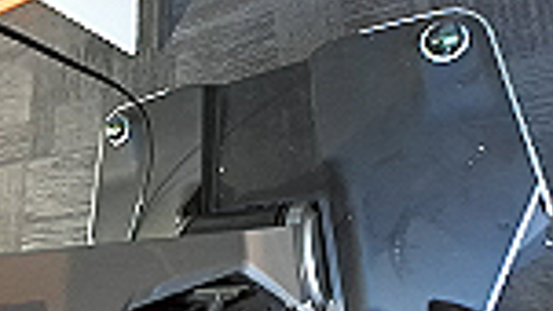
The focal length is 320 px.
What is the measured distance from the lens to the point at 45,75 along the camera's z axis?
3.453 feet

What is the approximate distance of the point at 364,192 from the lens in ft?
1.303

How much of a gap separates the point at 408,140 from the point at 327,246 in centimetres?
16.4

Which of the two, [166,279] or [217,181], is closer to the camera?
[166,279]

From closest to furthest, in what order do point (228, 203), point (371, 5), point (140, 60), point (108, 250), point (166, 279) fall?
1. point (108, 250)
2. point (166, 279)
3. point (228, 203)
4. point (371, 5)
5. point (140, 60)

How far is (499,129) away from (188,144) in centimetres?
42.6

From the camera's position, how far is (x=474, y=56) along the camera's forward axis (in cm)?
39.2

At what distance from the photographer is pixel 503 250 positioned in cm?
32.8

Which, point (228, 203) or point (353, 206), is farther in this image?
point (228, 203)

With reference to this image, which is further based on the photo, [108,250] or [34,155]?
[34,155]

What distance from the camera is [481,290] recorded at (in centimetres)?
32.5

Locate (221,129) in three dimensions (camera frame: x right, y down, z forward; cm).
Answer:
(-9.4, -4.4, 54.9)

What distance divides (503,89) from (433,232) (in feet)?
0.605

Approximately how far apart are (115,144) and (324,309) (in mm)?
456

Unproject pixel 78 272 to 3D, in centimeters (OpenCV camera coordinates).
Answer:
(-7.9, 4.7, 12.6)

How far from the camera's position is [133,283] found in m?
0.150

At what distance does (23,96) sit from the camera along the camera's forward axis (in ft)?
3.524

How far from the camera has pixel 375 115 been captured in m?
0.420

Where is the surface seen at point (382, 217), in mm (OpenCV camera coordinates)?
(127, 74, 381)

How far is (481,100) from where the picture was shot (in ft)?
1.235

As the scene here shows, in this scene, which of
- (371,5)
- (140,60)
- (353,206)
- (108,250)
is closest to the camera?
(108,250)

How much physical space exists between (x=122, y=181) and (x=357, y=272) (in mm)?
413

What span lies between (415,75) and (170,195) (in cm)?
39.6
